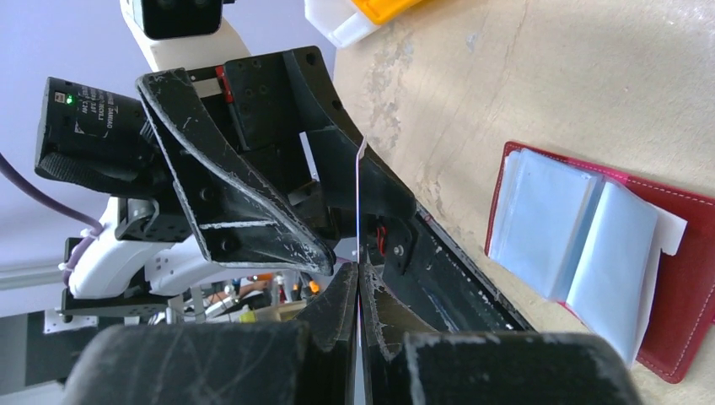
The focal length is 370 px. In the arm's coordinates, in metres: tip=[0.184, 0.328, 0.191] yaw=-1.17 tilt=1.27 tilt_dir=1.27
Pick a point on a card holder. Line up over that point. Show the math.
Card holder: pixel (684, 303)
Going straight down, the gripper lands at: (619, 237)
Offset right in the picture ≈ 0.030 m
Offset up in the picture ≈ -0.030 m
Picture right, in the arm's axes = (cos(yaw), sin(yaw)) = (cos(-1.17), sin(-1.17)) = (0.390, -0.921)
Picture up, in the arm's axes = (-sin(yaw), cos(yaw)) = (0.921, 0.390)
Move = offset right × picture right + offset up × picture up = 0.030 × (0.390, -0.921) + (-0.030) × (0.921, 0.390) = (-0.016, -0.039) m
Target = tip + move = (0.184, 0.328) + (-0.016, -0.039) = (0.168, 0.289) m
Length of the move = √((-0.016)² + (-0.039)²) = 0.042 m
Lined up before moving (within 0.02 m)? 0.042 ≥ 0.02, so no
